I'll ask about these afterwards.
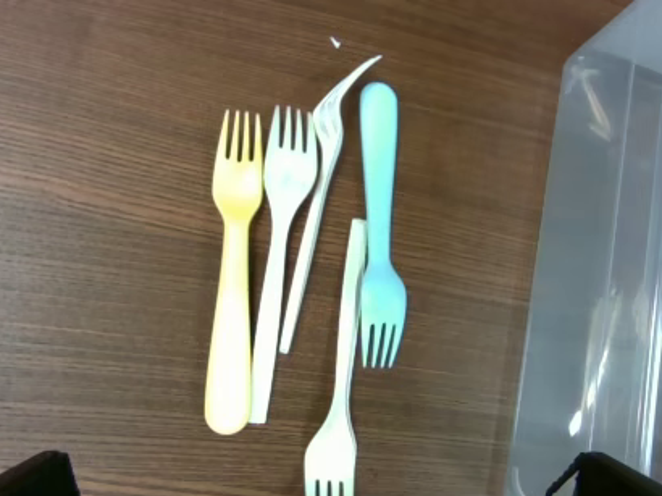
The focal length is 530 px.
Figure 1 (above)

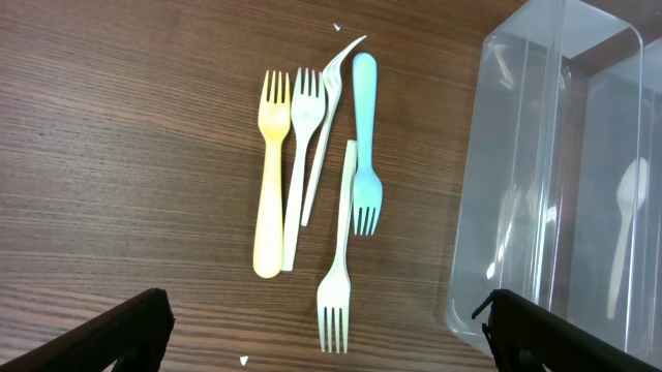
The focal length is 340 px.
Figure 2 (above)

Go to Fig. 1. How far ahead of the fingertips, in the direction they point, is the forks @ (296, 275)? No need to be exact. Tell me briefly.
The forks @ (296, 275) are 18 cm ahead.
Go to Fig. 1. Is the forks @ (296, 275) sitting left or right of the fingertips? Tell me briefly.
Pretty sure it's left.
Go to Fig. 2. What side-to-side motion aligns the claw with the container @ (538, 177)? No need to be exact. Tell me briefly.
14 cm right.
